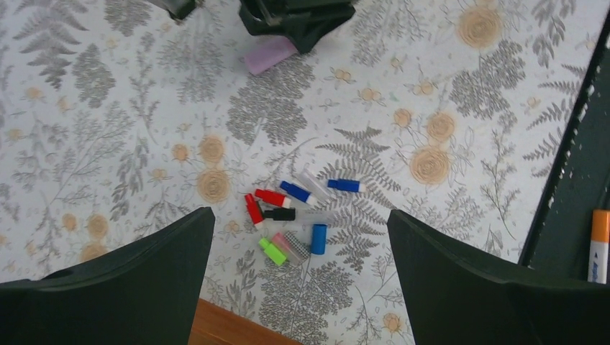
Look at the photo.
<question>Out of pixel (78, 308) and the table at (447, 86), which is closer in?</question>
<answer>Pixel (78, 308) is closer.</answer>
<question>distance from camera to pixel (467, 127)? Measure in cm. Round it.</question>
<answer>31 centimetres.</answer>
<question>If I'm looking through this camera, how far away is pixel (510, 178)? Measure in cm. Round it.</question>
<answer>31 centimetres from the camera.</answer>
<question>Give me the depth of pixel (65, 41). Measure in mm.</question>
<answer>371 millimetres, roughly.</answer>
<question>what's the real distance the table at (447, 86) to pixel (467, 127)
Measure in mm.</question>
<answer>Close to 47 millimetres.</answer>
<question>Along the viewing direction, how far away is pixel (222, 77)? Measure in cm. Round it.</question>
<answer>Maybe 35 centimetres.</answer>
